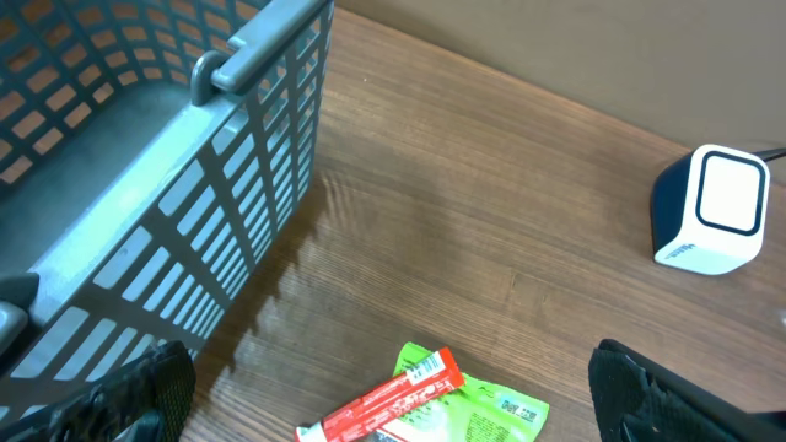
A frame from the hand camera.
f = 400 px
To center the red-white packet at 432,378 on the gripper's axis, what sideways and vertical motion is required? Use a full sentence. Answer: The alignment correction needed for the red-white packet at 432,378 in the tool frame is 3.4 centimeters to the right and 19.9 centimeters down.
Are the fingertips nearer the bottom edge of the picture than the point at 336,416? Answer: No.
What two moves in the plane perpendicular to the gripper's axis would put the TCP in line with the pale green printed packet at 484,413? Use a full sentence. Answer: To line the gripper up with the pale green printed packet at 484,413 in its own frame, it should move 8.0 centimeters to the right and 23.1 centimeters down.
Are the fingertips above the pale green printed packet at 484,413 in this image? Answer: Yes.
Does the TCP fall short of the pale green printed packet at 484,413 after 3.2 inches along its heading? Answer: yes
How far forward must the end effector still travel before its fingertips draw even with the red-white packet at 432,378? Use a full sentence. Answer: In the pointing direction, the distance still to close between the jaws and the red-white packet at 432,378 is 17.6 centimeters.
